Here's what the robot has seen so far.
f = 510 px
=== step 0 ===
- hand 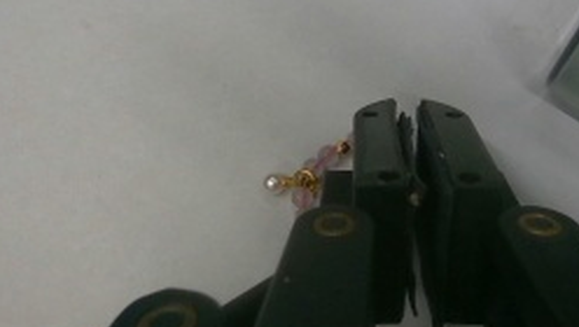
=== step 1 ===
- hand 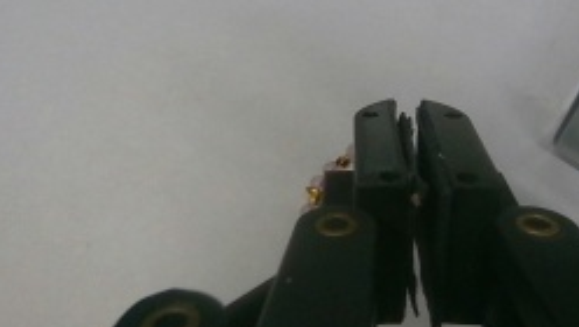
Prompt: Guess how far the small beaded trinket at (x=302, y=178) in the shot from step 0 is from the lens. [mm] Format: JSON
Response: {"estimate_mm": 114}

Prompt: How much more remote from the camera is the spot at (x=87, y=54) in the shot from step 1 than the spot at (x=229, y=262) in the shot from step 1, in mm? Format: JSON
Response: {"estimate_mm": 42}

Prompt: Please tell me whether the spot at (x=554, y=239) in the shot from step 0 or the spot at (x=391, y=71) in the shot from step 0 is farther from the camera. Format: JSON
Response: {"estimate": "spot at (x=391, y=71) in the shot from step 0"}

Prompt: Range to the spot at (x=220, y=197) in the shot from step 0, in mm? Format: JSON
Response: {"estimate_mm": 115}

